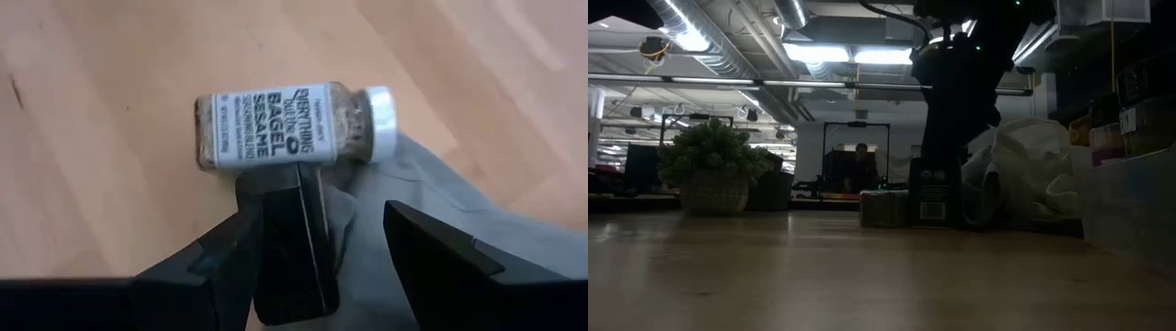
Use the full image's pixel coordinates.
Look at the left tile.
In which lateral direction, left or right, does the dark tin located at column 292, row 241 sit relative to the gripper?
Relative to my fingers, the dark tin located at column 292, row 241 is on my left.

